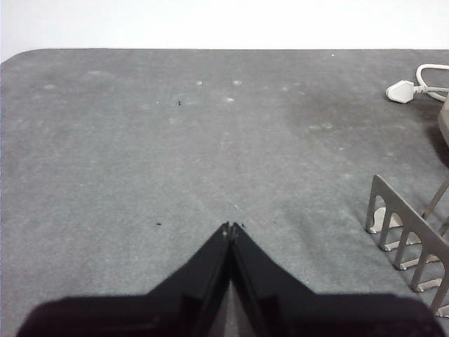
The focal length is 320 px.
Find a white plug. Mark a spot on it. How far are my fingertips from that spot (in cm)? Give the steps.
Where the fingertips would meet: pixel (232, 245), depth ≈ 12.3 cm
White plug: pixel (401, 93), depth ≈ 48.6 cm
Forward = object depth - fingertip depth = 48.6 - 12.3 = 36.3 cm
Right of the fingertips ≈ 26.0 cm
Down from the fingertips ≈ -14.5 cm
Total distance = √(forward² + right² + down²) = √(36.3² + 26.0² + (-14.5)²) = 46.9 cm
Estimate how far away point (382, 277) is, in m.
0.236
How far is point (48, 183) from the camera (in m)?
0.315
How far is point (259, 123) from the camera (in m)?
0.424
